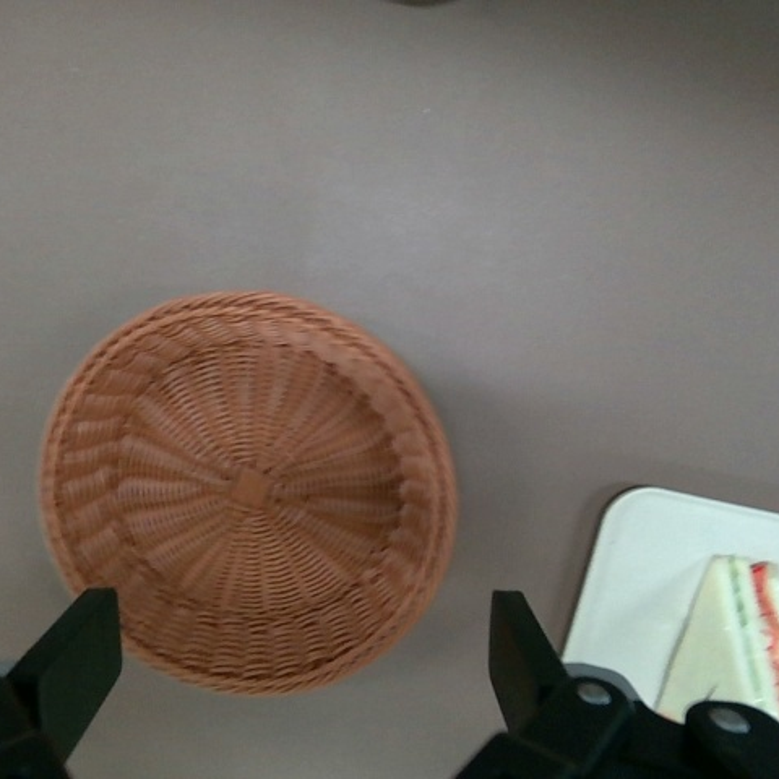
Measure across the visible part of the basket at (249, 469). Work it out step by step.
Actual span ≈ 28.8 cm
Edges: (107, 339), (394, 642)
Span in pixels = √((394 - 107)² + (642 - 339)²) = 417 px
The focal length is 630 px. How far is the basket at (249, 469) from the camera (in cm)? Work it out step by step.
Depth = focal length × actual span / span in pixels = 630 × 28.8 / 417 = 43.5 cm
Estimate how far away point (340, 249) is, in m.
0.459
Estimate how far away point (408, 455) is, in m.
0.450
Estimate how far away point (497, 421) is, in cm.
47.4
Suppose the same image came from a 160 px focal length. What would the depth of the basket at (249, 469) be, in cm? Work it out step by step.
Depth = focal length × actual span / span in pixels = 160 × 28.8 / 417 = 11.1 cm
